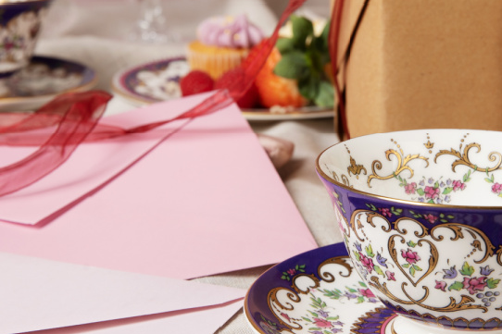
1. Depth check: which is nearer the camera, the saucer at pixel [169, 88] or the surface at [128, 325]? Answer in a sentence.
That would be the surface at [128, 325].
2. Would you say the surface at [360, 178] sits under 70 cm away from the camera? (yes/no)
Yes
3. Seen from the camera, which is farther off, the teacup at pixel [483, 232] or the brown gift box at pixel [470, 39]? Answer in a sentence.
The brown gift box, it's more distant.
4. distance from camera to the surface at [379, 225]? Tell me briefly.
Depth: 47.6 cm.
